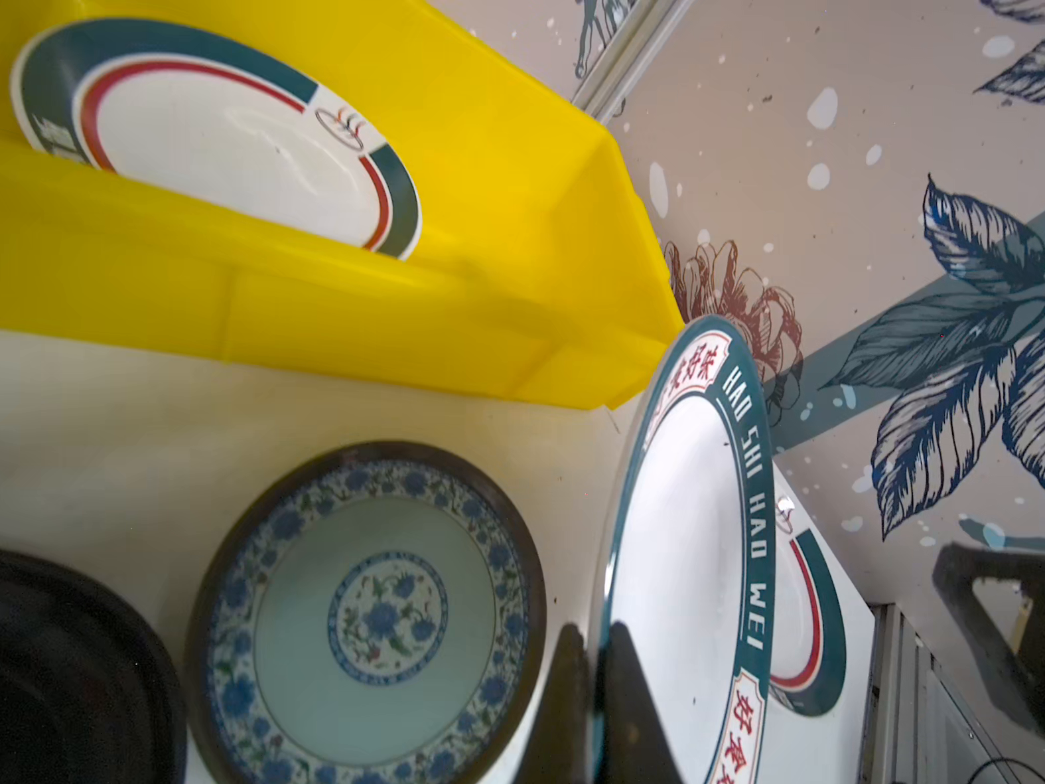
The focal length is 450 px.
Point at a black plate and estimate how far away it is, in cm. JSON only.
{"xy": [69, 695], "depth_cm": 13.9}
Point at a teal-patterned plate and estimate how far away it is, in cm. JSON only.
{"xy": [365, 651], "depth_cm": 19.8}
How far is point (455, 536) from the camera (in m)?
0.247
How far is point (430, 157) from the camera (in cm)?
38.3
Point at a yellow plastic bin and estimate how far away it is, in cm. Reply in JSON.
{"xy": [232, 291], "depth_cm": 17.7}
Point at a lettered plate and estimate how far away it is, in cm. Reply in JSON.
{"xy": [688, 549], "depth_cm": 15.9}
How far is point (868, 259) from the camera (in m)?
0.479
